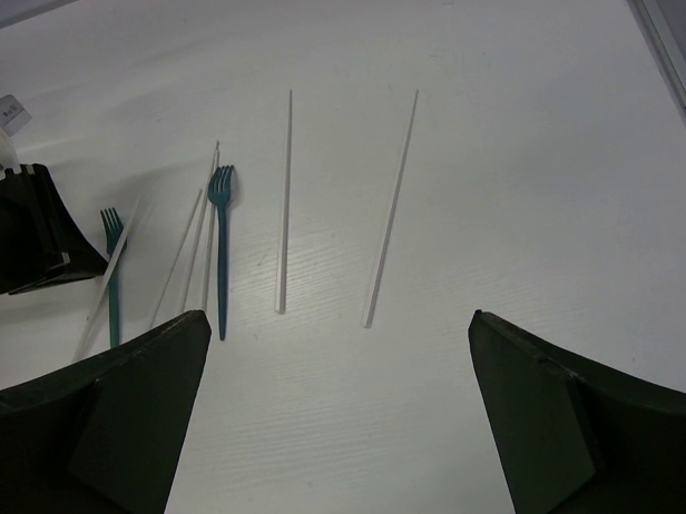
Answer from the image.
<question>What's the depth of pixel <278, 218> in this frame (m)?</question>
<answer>0.420 metres.</answer>
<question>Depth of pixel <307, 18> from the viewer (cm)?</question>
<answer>47.4 centimetres.</answer>
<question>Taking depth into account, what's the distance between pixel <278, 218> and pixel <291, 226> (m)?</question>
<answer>0.015 metres.</answer>
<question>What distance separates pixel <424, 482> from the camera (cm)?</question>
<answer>33.9 centimetres.</answer>
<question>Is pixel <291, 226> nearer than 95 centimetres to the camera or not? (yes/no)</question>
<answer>Yes.</answer>
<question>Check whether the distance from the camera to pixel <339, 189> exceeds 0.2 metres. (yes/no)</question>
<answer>Yes.</answer>
